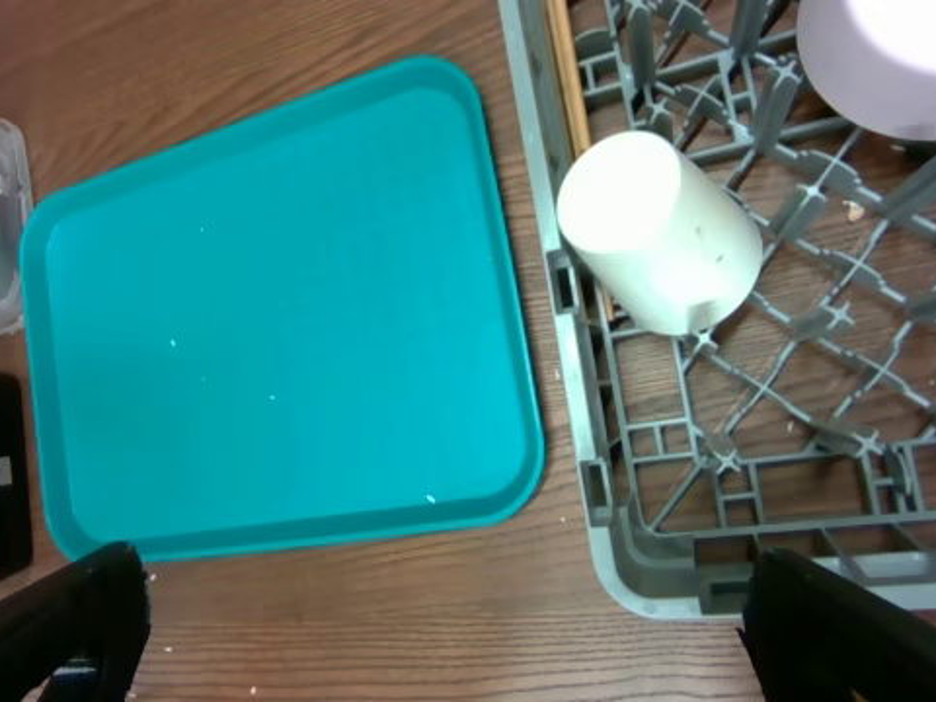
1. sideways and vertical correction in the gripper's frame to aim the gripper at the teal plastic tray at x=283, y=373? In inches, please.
4.6 inches to the left, 5.2 inches down
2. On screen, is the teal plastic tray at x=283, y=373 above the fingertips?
Yes
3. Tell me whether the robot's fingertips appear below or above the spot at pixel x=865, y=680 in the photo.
Above
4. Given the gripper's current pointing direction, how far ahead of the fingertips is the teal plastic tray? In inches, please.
Approximately 12.9 inches
